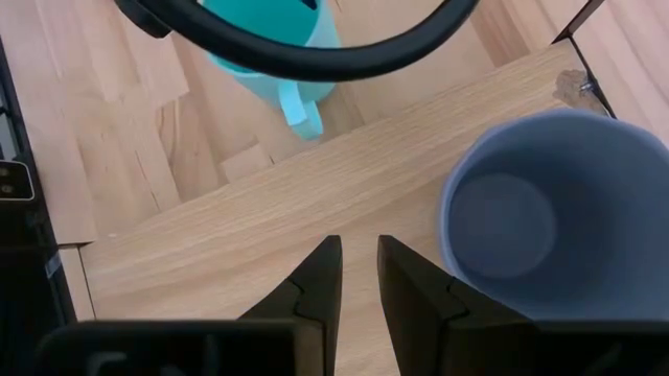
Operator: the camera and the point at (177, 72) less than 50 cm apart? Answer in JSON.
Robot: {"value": true}
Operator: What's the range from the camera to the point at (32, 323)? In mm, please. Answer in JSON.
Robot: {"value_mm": 336}
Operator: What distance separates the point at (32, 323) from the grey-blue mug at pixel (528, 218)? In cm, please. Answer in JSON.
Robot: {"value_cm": 45.3}
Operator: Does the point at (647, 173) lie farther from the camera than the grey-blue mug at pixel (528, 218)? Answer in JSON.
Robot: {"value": false}
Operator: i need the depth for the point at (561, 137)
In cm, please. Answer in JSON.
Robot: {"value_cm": 14.0}
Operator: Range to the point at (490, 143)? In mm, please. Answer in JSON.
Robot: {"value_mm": 137}
